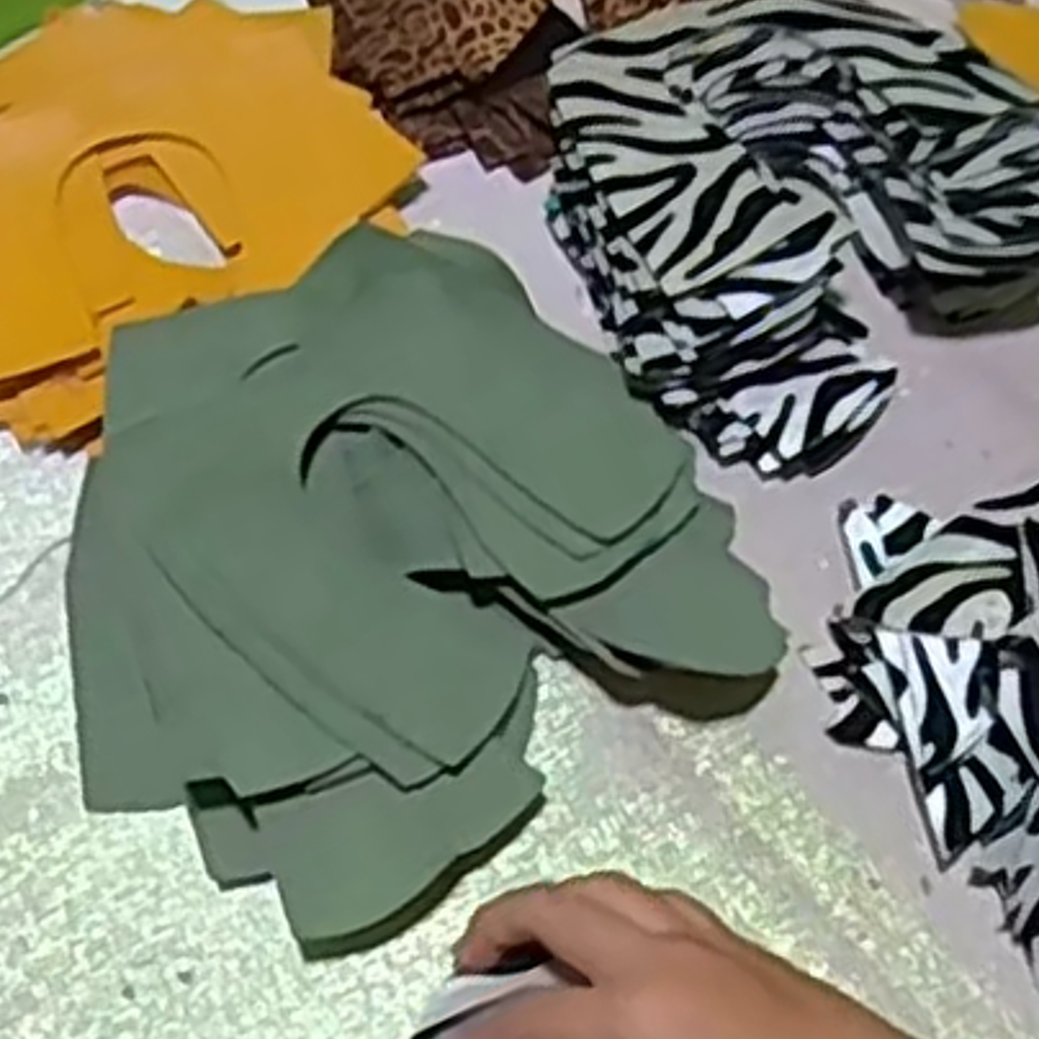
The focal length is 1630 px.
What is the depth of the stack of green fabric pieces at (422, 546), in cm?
53.6
